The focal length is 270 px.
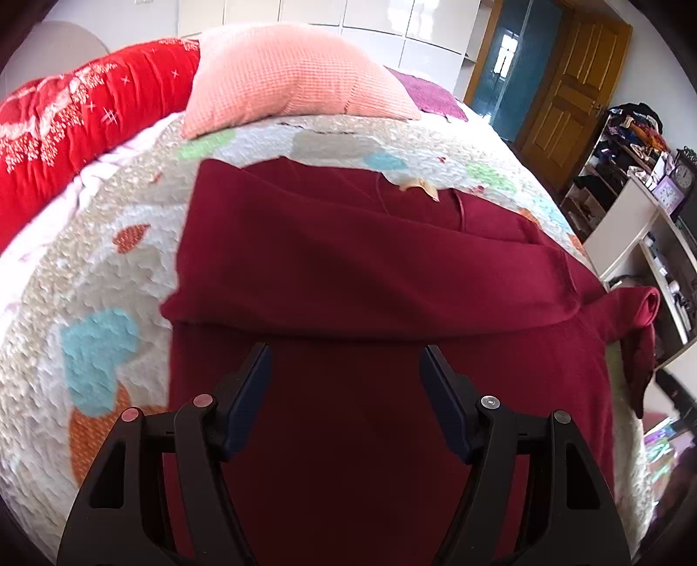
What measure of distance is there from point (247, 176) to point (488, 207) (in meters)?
0.261

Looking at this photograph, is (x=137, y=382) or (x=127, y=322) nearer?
(x=137, y=382)

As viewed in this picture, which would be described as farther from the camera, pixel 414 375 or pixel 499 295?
pixel 499 295

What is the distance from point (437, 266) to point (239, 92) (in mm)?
349

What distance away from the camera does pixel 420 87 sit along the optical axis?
1.911 ft

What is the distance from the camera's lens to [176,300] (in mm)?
143

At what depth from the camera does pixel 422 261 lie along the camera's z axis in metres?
0.193

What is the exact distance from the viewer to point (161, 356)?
141mm

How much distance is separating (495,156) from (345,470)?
541 millimetres

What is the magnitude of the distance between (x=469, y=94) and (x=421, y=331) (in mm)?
2745

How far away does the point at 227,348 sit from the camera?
0.141 meters

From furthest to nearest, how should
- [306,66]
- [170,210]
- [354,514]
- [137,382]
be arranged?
[306,66], [170,210], [137,382], [354,514]

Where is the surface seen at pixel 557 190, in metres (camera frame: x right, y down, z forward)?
(1.888, -0.847, 1.710)

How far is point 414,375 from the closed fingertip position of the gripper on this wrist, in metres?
0.051

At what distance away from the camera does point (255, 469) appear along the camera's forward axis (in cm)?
10.5

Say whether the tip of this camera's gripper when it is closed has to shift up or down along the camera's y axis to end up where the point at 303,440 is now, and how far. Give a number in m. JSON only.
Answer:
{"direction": "down", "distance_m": 0.044}

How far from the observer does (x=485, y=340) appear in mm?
170

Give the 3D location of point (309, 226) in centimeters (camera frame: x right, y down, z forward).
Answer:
(-2.5, -4.2, 18.5)

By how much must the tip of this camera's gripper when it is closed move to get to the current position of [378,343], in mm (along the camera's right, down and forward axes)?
(21, 1, 30)

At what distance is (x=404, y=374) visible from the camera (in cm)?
15.1

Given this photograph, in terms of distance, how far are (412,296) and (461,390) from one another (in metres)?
0.094

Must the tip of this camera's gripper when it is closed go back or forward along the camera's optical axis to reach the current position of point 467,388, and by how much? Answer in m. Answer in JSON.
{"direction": "back", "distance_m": 0.049}

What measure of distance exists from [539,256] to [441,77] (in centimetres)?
189.9

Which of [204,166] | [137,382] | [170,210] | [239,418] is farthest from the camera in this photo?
[170,210]

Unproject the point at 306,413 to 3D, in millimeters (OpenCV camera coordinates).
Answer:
(-20, 67, 129)

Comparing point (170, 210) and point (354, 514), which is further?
point (170, 210)

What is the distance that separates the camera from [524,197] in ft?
1.082
